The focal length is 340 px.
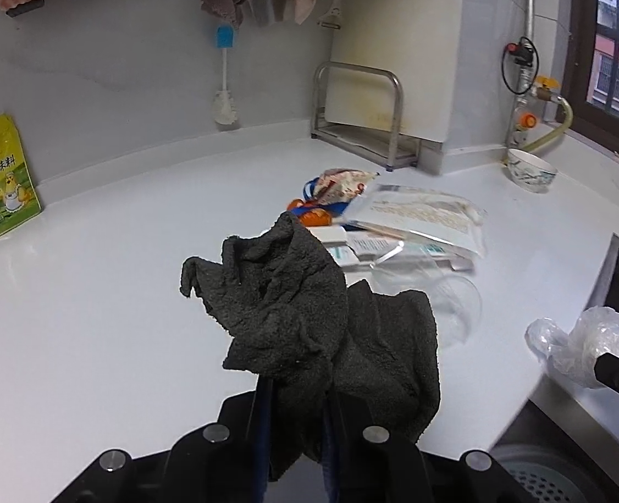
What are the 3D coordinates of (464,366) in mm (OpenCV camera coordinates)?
(122, 86, 231)

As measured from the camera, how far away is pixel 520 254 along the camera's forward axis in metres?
0.37

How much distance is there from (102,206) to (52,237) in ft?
0.29

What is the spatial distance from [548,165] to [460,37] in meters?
0.36

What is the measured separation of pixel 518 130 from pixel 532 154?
8.3 cm

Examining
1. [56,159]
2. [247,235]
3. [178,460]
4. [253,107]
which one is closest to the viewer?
[178,460]

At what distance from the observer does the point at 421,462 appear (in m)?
0.06

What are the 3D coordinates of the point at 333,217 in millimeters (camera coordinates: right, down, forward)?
(25, -35, 347)

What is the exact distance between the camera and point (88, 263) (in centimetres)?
30.7

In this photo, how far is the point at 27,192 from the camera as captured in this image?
1.230 feet

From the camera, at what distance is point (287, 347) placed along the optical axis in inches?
3.85

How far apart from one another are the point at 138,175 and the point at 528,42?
0.84 meters

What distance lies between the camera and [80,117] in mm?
404

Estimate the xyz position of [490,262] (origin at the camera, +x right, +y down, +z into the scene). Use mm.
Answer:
(210, 8, 352)

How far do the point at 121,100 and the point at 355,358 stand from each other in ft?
1.74

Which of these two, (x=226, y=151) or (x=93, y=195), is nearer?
(x=93, y=195)

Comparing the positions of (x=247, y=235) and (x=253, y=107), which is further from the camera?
(x=253, y=107)

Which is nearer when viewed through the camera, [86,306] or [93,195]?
[86,306]

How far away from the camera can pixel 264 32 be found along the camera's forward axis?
50.8 cm

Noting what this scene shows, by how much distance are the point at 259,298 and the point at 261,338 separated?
19 millimetres

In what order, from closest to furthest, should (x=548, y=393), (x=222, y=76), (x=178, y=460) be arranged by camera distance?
(x=178, y=460) → (x=548, y=393) → (x=222, y=76)

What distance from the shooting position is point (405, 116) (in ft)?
1.63

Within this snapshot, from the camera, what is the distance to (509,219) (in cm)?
45.3
